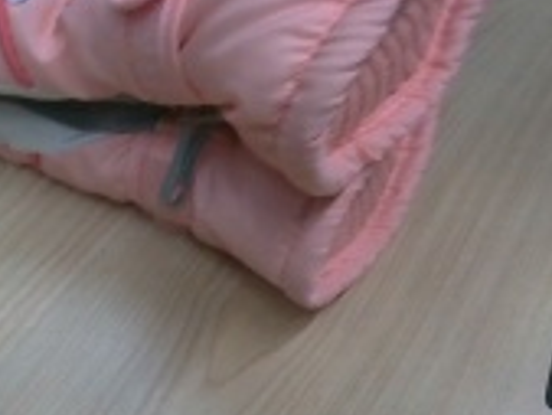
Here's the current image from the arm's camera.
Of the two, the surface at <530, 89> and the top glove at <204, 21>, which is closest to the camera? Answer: The top glove at <204, 21>.
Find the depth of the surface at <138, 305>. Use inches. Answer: 7.6 in.
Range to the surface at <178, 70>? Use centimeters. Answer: 16.3 cm.
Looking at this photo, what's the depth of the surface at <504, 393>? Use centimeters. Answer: 18.4 cm.
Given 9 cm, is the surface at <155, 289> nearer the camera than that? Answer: No.
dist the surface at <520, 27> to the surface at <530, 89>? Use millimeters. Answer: 39 mm.
